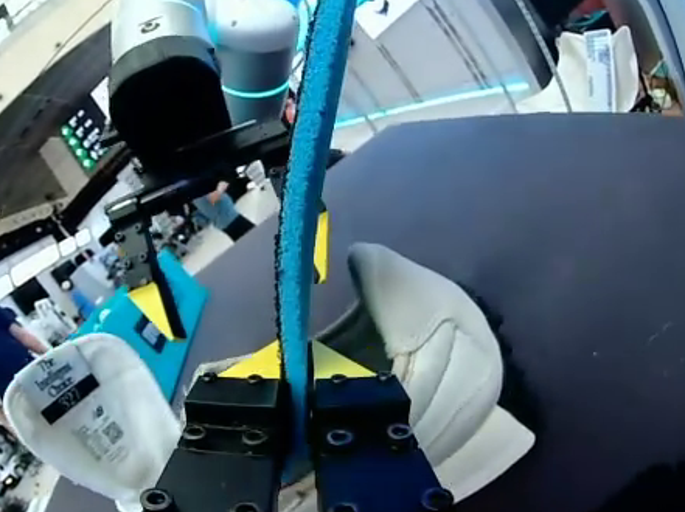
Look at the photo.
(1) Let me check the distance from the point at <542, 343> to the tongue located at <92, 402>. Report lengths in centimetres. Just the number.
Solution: 24.4
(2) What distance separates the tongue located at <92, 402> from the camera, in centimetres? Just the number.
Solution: 11.4
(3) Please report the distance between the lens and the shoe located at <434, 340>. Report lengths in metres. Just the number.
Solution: 0.108
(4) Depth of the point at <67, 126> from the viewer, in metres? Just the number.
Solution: 4.556
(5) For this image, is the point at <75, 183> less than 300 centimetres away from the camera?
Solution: no
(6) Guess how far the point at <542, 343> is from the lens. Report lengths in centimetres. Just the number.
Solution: 16.6
